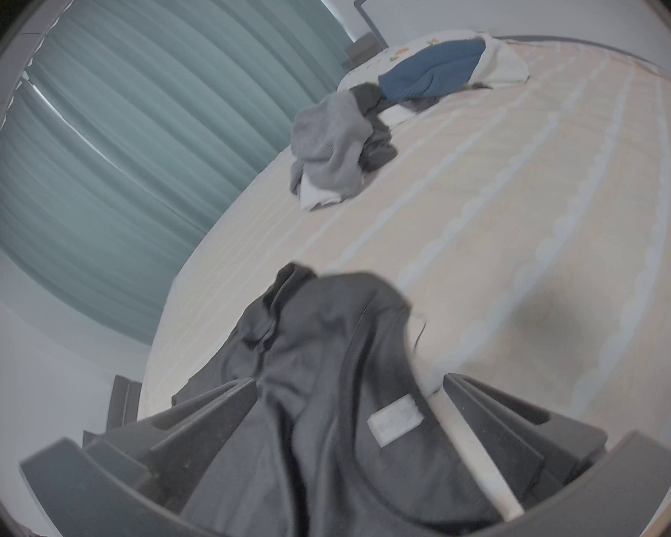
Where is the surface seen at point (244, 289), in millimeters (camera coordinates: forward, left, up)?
(351, 163, -37)

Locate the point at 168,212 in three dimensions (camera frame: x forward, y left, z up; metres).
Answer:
(1.214, 1.195, 0.409)

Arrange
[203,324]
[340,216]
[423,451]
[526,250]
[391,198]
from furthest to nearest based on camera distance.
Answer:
[203,324] → [340,216] → [391,198] → [526,250] → [423,451]

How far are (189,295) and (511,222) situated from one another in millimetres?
842

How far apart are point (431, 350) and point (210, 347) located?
0.368m

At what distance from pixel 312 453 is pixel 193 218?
1648 millimetres

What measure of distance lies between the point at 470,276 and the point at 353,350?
0.105 meters

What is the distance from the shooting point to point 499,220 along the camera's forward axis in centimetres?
14.1

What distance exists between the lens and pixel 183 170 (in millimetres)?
1109

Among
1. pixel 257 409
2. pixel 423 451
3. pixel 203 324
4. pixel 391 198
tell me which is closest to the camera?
pixel 423 451

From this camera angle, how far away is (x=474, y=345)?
11.2 centimetres

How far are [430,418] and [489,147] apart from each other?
279 millimetres

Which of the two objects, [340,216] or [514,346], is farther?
[340,216]

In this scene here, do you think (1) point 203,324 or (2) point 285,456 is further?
(1) point 203,324

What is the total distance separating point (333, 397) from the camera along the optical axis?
14.0 cm

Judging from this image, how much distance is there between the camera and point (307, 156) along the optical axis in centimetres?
30.3

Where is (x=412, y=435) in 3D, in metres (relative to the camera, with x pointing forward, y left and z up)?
(0.103, -0.049, -0.107)

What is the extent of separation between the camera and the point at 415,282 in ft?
0.537

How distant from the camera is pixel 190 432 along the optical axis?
0.044 metres

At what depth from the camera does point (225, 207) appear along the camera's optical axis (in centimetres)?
136.3

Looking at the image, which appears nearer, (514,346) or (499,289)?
(514,346)

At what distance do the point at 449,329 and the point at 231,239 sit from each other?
25.39 inches

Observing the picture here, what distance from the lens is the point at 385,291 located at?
0.535ft
